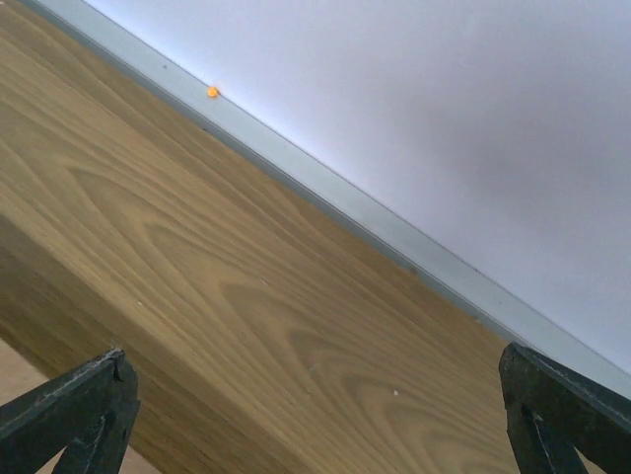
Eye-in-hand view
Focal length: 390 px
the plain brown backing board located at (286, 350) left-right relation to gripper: left
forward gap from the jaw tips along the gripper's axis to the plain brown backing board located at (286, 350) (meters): 0.057
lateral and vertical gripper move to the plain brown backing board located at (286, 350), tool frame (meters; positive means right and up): -0.014, -0.045
